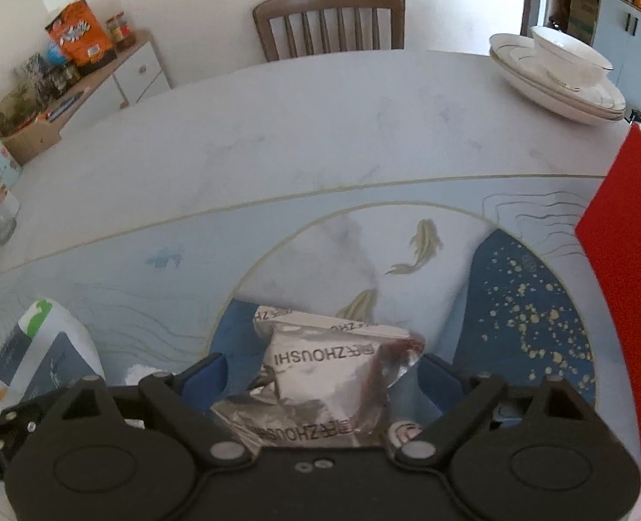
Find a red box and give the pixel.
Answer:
(628, 289)

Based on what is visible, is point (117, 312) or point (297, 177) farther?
point (297, 177)

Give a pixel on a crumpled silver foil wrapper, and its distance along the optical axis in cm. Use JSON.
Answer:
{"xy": [327, 376], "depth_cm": 11.9}

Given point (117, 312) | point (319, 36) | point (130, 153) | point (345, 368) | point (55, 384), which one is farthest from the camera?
point (319, 36)

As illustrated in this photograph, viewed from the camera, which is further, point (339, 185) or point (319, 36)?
point (319, 36)

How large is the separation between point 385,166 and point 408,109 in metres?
0.10

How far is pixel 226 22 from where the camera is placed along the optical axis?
81.3 centimetres

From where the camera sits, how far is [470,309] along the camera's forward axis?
17.9 centimetres

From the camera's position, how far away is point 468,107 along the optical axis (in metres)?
0.30

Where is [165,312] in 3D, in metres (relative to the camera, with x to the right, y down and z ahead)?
(-0.109, 0.035, 0.208)

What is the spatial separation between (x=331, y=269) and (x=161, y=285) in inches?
4.99

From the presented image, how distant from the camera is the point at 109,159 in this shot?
0.35 m

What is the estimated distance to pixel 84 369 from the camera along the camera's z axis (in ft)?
0.50

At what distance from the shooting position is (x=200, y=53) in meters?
0.89

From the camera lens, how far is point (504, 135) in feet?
0.88

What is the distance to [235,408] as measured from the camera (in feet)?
0.39

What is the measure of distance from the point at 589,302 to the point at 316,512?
22.6 cm

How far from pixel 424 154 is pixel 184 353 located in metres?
0.24

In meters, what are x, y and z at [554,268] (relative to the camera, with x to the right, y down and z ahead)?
(0.164, 0.003, 0.185)
